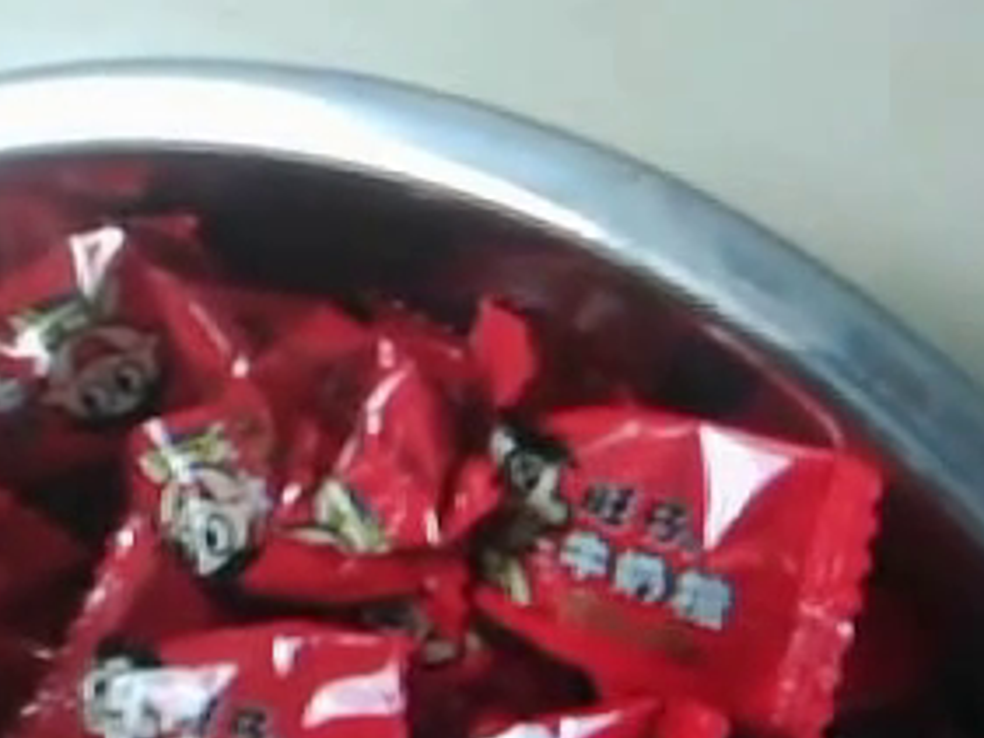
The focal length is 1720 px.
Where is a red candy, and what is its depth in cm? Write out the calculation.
Pixel: (684, 557)
Edges: (485, 568), (843, 651)
Apparent span = √((843 − 485)² + (651 − 568)²) = 367 px
Physical span ≈ 3.0 cm
Depth = focal length × physical span ÷ apparent span = 1720 × 3.0 ÷ 367 = 14.1 cm
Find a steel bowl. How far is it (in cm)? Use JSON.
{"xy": [334, 176], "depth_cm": 14.2}
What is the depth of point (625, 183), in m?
0.133
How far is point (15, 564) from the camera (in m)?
0.163
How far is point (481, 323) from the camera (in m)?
0.149
